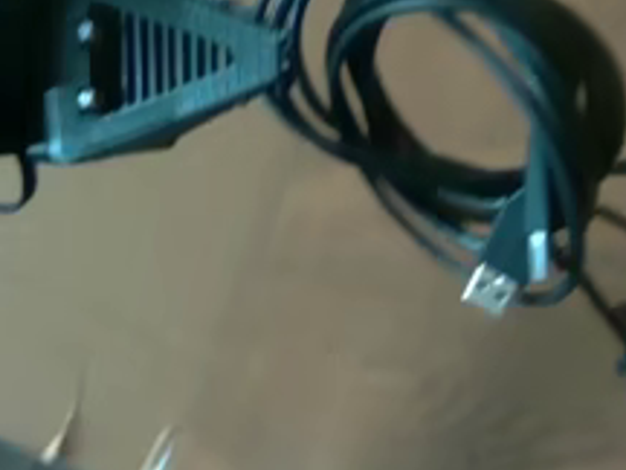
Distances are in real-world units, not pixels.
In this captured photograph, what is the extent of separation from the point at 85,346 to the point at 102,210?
14.0cm

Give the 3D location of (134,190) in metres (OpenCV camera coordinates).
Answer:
(-0.187, -0.048, 0.983)

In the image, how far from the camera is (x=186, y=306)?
997 millimetres

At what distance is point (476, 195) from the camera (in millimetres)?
271

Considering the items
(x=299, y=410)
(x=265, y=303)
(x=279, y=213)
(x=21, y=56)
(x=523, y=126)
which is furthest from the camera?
(x=279, y=213)

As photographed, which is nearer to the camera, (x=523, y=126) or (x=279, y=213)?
(x=523, y=126)

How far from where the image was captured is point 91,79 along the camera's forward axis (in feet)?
0.946

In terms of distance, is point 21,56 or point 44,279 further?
point 44,279

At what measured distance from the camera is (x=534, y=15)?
0.227 metres

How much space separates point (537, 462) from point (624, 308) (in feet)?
0.275

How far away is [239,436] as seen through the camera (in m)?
0.819

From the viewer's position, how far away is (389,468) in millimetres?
573

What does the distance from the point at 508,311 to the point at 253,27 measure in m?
0.308

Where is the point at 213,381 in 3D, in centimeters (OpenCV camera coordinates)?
(-10.0, 14.3, 94.1)

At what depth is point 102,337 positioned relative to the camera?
964 millimetres

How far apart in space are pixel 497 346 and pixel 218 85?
300 mm

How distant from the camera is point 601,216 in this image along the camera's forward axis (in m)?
0.494

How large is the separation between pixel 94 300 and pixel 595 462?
643mm

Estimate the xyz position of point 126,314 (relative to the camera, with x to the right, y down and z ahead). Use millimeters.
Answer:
(-193, 81, 974)

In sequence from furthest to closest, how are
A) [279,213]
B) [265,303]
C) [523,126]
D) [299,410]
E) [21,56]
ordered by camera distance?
1. [279,213]
2. [265,303]
3. [299,410]
4. [523,126]
5. [21,56]

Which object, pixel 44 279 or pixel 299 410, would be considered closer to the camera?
pixel 299 410

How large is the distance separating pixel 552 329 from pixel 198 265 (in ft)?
1.863

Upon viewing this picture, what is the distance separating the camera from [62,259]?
0.954m
